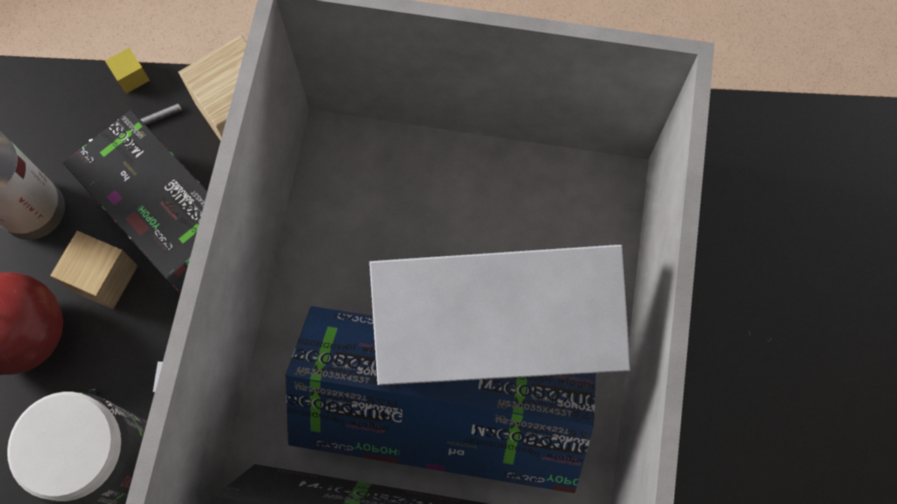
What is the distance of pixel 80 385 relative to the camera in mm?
737

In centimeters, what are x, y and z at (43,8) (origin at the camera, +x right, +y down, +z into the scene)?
(-79.1, -47.6, 191.3)

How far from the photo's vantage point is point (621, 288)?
23.09 inches

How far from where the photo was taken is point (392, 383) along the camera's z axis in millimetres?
597

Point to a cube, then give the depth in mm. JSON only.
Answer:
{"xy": [94, 269], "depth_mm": 725}

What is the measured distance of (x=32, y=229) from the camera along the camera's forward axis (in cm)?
75.8

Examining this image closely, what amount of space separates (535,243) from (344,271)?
5.93 inches

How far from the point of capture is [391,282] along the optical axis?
23.51 inches

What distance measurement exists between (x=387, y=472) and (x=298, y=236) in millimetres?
196

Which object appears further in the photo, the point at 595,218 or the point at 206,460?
the point at 595,218

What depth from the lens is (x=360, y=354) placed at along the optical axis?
0.657m

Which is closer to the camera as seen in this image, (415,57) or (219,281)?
(219,281)

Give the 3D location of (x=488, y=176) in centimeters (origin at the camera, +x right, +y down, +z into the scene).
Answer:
(3.2, -6.1, 78.6)

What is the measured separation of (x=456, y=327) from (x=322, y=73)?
0.255m

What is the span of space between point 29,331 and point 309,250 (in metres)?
0.210

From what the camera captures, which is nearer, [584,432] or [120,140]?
[584,432]

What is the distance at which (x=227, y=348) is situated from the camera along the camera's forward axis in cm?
66.7

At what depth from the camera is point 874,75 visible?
1.860 meters
